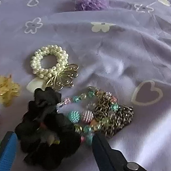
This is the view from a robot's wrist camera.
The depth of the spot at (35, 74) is 22.7 centimetres.
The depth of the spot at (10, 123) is 17.7 centimetres.
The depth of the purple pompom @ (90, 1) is 30.7 centimetres.
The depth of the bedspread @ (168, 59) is 20.0 centimetres.
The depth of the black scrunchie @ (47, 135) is 14.1 centimetres.
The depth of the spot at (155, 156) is 12.5 centimetres.
